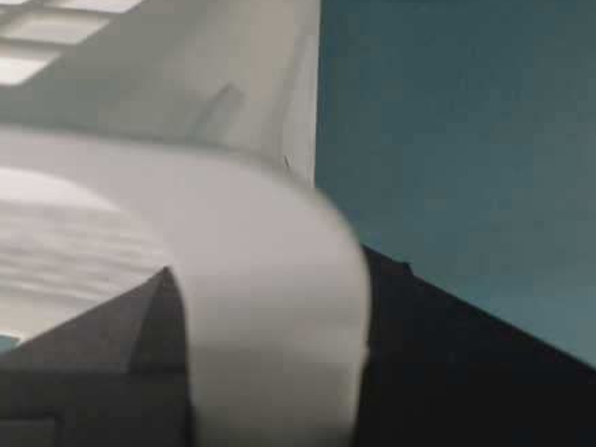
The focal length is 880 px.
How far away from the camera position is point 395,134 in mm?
222

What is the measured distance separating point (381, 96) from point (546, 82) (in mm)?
38

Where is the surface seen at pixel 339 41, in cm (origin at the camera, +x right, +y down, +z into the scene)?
(1.0, -4.3, 21.2)

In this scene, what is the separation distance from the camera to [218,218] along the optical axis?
0.085 m

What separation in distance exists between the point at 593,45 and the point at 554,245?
0.054 meters

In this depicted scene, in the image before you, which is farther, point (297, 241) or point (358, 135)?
point (358, 135)

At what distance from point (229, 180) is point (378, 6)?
0.133 m

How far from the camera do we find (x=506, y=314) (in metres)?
0.245

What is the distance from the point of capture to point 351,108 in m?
0.220

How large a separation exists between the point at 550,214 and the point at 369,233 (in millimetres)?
46

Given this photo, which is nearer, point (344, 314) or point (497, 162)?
point (344, 314)

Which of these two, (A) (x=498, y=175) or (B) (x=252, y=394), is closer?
(B) (x=252, y=394)

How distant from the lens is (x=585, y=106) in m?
0.209

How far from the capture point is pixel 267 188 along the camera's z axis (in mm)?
84

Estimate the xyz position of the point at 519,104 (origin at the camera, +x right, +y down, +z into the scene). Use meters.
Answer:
(0.052, -0.028, 0.212)

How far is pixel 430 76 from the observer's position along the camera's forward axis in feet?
0.697

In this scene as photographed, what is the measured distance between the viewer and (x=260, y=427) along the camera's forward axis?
9.5 centimetres

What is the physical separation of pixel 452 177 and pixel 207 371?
144 mm

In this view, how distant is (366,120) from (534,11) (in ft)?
0.152

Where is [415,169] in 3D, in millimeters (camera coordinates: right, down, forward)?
(30, -14, 226)

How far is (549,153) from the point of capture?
0.713 ft
